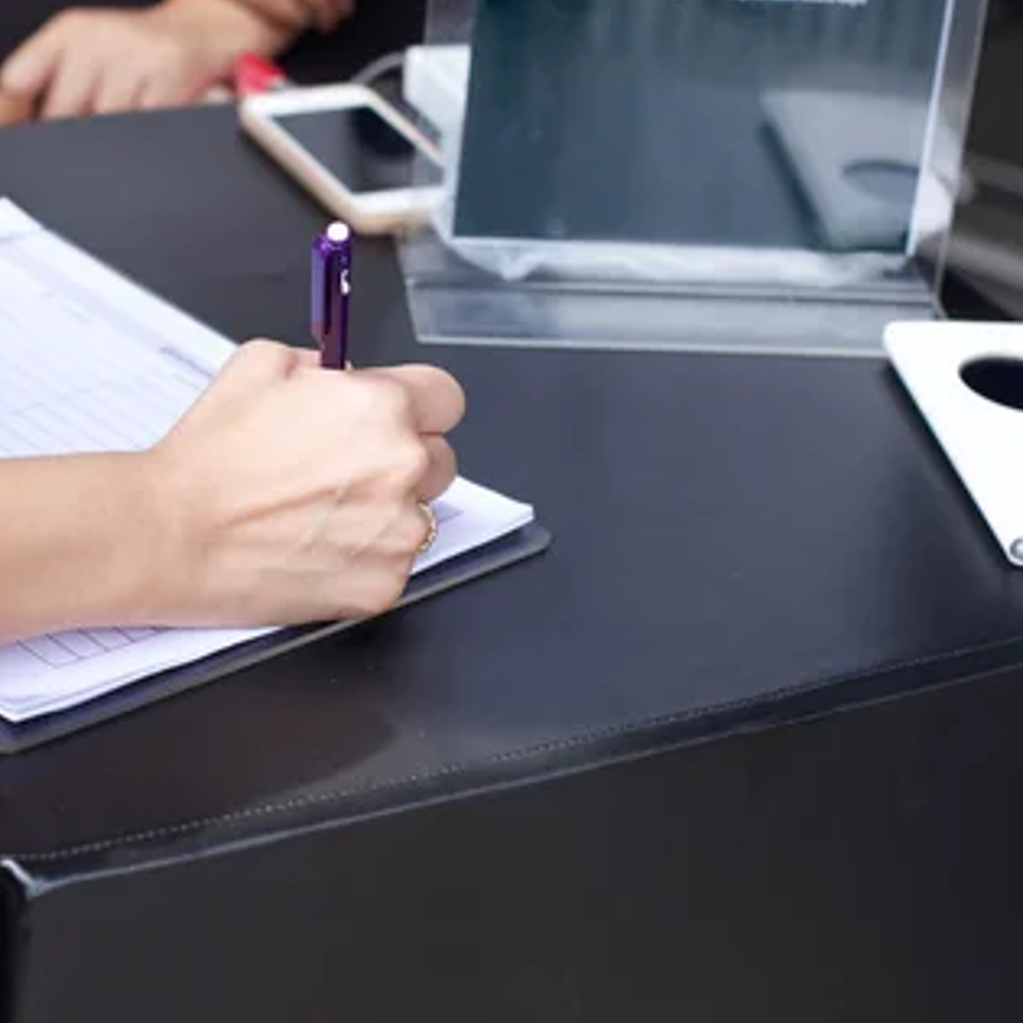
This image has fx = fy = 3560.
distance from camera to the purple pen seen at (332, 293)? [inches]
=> around 47.8 inches
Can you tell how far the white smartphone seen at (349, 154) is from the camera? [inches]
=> around 59.3 inches
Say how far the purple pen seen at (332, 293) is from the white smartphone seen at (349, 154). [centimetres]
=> around 29.8 centimetres
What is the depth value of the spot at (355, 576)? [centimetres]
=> around 116.2 centimetres
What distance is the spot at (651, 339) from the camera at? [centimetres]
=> around 136.9 centimetres
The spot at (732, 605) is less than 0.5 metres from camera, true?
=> no
